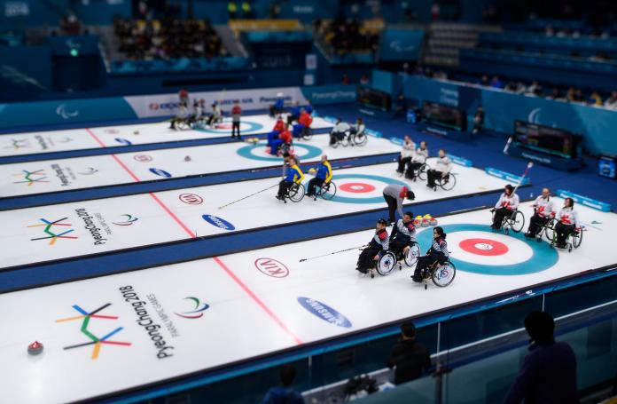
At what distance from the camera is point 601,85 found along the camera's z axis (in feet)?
119

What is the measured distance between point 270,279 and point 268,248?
191cm

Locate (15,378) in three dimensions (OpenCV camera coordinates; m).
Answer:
(-4.70, 2.83, 9.88)

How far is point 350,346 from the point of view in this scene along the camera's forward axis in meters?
8.41

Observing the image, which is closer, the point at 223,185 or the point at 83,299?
the point at 83,299

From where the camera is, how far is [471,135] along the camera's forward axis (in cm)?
2895

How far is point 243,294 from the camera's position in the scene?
12.9 m

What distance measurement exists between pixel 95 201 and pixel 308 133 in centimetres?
1174

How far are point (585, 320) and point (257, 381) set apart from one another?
5.88m

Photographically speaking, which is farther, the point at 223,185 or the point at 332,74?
the point at 332,74

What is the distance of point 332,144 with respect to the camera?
2670 centimetres

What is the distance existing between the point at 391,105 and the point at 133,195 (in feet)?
59.6

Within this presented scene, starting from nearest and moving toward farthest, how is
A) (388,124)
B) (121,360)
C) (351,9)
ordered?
(121,360) → (388,124) → (351,9)

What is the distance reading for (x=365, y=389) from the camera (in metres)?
7.54

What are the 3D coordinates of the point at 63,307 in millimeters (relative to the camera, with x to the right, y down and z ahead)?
(-4883, 2102, 12273)

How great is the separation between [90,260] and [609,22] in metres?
39.9

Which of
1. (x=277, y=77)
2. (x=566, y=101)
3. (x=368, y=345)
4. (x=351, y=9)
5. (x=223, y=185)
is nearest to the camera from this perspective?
(x=368, y=345)

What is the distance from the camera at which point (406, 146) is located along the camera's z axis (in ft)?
72.7

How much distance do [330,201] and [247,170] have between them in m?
4.62

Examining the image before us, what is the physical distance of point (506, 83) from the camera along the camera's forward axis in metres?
38.9

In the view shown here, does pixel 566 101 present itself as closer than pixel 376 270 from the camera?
No

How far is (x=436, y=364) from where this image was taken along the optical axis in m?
8.27

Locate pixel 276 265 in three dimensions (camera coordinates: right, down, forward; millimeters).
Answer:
(-757, 1494, 14422)
